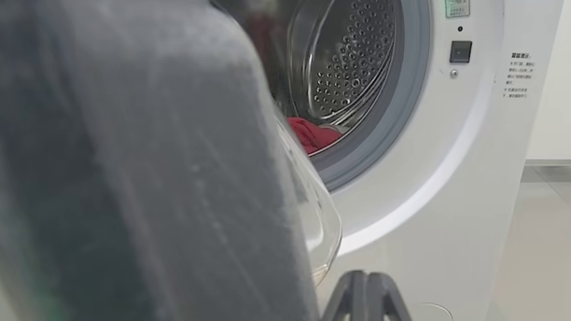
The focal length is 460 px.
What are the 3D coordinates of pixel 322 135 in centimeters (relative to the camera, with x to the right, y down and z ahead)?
(4.6, -2.9, 56.3)

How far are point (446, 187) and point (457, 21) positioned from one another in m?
0.17

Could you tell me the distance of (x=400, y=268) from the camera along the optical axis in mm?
519

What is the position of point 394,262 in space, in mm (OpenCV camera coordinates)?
(126, 120, 514)

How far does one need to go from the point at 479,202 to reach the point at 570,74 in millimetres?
699

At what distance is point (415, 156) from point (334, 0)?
1.025 feet

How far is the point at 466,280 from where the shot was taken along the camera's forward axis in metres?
0.53

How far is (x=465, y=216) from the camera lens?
48.9 centimetres

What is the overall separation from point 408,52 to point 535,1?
4.75 inches

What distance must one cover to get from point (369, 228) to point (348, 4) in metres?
0.34

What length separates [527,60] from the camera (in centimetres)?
41.0

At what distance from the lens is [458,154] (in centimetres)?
45.9

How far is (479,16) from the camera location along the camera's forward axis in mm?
410

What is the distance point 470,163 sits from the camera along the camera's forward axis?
0.46m

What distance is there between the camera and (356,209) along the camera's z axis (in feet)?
1.64

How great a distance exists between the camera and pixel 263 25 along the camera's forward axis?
0.74 metres

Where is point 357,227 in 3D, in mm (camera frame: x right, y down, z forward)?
(82, 76, 508)
